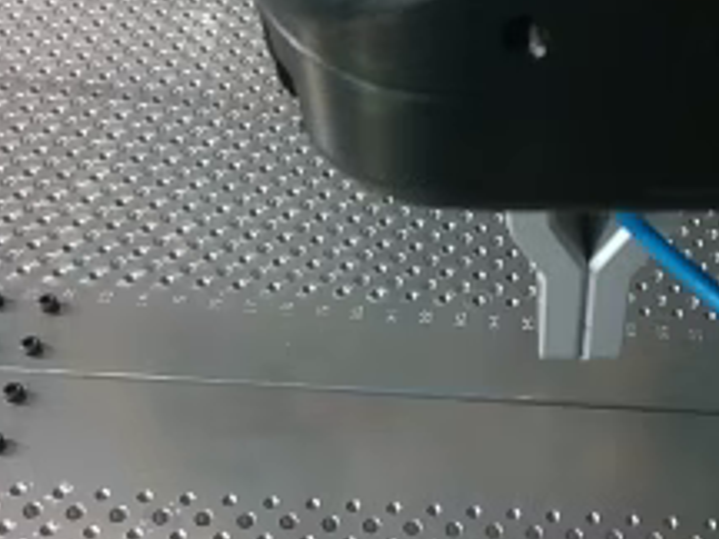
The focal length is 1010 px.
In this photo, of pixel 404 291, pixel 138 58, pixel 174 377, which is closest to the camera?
pixel 174 377

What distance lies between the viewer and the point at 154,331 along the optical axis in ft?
1.904

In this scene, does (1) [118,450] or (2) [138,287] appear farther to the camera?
(2) [138,287]

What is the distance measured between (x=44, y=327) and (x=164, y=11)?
302 millimetres

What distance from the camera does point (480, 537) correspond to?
1.607 ft

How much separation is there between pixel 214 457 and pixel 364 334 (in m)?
0.108

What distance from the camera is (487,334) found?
22.69 inches

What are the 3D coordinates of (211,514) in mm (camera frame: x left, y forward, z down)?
(71, 504, 118)

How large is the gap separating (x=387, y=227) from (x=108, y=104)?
216mm

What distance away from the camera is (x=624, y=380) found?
55.3 cm

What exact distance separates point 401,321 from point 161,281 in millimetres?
140

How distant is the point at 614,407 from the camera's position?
54.1 cm

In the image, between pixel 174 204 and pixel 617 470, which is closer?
pixel 617 470

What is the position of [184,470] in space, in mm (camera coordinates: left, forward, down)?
(86, 520, 100)

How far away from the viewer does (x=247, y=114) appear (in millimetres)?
706

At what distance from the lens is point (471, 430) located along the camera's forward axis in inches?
20.95

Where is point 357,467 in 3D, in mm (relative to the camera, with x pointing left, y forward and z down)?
(1, 519, 101)

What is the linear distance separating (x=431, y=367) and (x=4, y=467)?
0.217 meters

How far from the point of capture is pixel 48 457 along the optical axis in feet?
1.730

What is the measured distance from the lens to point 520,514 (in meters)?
0.498

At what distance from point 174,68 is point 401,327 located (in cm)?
28.0

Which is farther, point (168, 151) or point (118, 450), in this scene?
point (168, 151)

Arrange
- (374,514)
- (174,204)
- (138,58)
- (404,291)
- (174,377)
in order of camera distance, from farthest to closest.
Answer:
(138,58) > (174,204) > (404,291) > (174,377) > (374,514)
